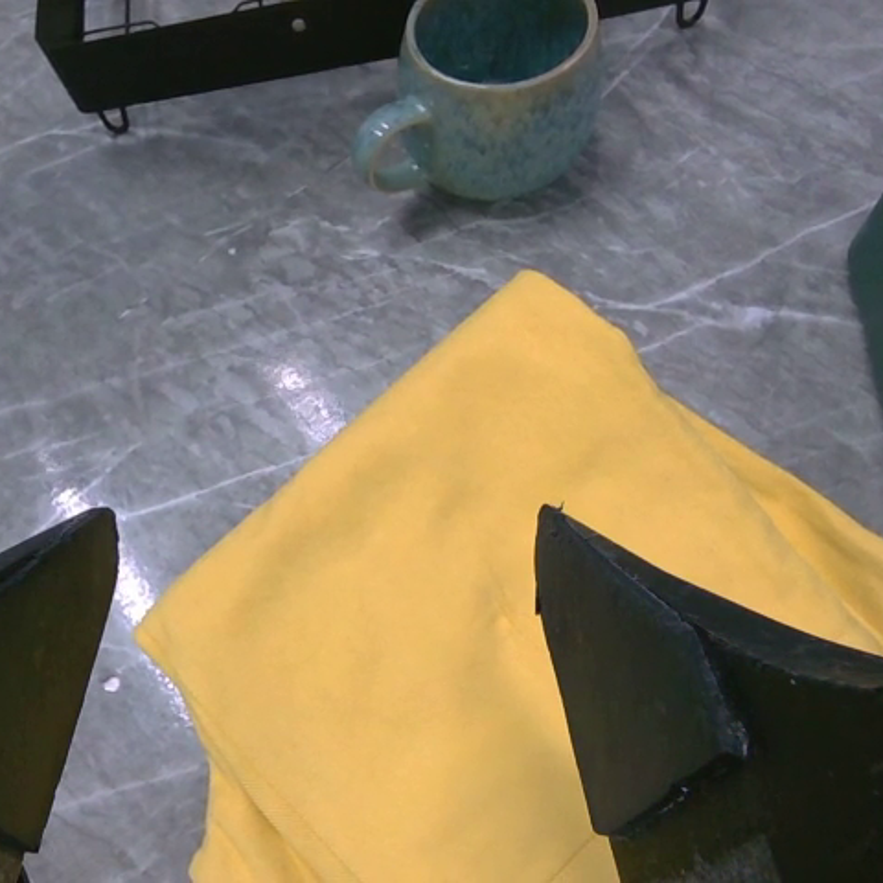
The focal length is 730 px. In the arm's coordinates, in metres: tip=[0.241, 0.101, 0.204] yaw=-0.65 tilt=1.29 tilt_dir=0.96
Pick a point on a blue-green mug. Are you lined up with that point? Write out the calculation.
Blue-green mug: pixel (488, 92)
Where the gripper would land if lowered straight down: (393, 641)
Error right in the picture ≈ 0.055 m
Error up in the picture ≈ 0.237 m
Picture right, in the arm's axes = (cos(yaw), sin(yaw)) = (cos(-0.65), sin(-0.65)) = (0.796, -0.605)
Picture up, in the arm's axes = (-sin(yaw), cos(yaw)) = (0.605, 0.796)
Move = error right · picture right + error up · picture up = 0.055 · (0.796, -0.605) + 0.237 · (0.605, 0.796) = (0.187, 0.155) m
Target = tip + move = (0.241, 0.101) + (0.187, 0.155) = (0.428, 0.256) m
Distance to move = √(0.187² + 0.155²) = 0.243 m
Lined up (within 0.02 m)? 0.243 ≥ 0.02, so no
